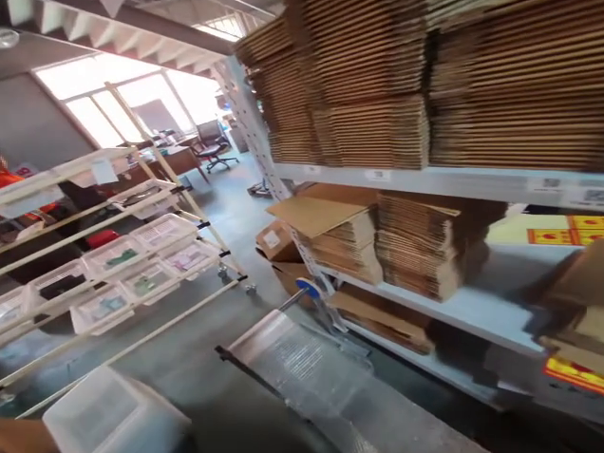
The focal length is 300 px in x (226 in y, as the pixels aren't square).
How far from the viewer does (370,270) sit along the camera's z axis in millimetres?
909

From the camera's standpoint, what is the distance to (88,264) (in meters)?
1.492

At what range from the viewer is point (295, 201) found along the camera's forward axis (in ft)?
2.878

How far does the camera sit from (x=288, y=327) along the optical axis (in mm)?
1079

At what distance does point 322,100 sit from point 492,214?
1.627 feet

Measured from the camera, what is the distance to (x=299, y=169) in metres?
0.792

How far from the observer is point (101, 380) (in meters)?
1.198

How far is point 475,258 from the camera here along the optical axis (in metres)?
0.873

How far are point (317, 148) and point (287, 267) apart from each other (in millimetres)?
978

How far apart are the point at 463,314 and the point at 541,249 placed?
0.378 meters

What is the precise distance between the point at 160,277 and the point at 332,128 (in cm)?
162.8

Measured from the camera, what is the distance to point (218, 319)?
1776mm

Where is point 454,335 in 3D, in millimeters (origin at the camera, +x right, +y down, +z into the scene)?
(528, 515, 1121)

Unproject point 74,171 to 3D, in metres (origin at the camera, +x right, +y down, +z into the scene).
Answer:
(-0.917, -0.296, 1.104)

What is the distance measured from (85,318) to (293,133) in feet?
6.244

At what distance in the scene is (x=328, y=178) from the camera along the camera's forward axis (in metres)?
0.752

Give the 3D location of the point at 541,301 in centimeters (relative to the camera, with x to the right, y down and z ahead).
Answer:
(56.4, 24.2, 80.2)

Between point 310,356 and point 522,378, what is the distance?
24.48 inches
